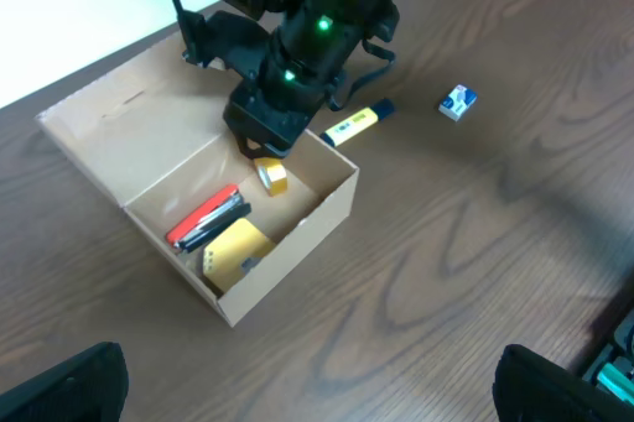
To keep clear of the yellow tape roll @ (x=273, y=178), should the operator jog the gripper to the right or left, as seen in the camera image?
Answer: right
Say the unclosed cardboard box @ (x=138, y=129) is blown leftward. Does it drift toward the middle or the edge of the image?
Answer: the edge
Turning the photo 90 degrees so its right edge becomes the bottom, would the yellow tape roll be below or above the gripper?
Answer: above
